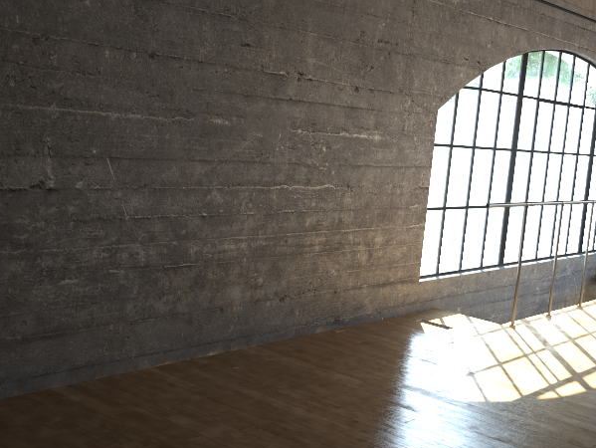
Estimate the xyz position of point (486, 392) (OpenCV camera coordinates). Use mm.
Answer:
(928, 831, 4307)

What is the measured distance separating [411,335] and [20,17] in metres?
2.95

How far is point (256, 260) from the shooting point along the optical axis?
4706 millimetres

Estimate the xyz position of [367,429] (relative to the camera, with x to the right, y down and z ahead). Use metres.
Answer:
(0.29, 0.85, 3.68)

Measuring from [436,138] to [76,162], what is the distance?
90.4ft

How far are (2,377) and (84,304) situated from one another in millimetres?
446

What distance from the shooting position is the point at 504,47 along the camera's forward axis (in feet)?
20.7

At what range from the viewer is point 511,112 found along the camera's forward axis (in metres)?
33.7

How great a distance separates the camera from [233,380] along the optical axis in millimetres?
4180

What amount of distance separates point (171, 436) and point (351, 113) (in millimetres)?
2344

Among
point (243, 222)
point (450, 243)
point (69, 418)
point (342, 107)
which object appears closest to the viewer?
point (69, 418)

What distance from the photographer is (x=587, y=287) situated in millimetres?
8134

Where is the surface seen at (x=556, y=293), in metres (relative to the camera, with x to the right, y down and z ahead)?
(2.29, 0.62, 7.66)

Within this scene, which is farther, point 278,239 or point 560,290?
point 560,290

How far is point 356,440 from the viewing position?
3.55 meters

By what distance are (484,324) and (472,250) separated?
49.5 ft

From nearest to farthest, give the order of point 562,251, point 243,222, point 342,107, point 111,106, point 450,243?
point 111,106
point 243,222
point 342,107
point 450,243
point 562,251

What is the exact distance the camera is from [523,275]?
23.3 ft

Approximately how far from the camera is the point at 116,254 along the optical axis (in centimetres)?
403

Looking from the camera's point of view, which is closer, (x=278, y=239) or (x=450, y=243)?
(x=278, y=239)

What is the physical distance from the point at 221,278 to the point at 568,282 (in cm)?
435

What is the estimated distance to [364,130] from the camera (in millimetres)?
5225

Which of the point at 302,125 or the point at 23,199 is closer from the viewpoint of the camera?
the point at 23,199
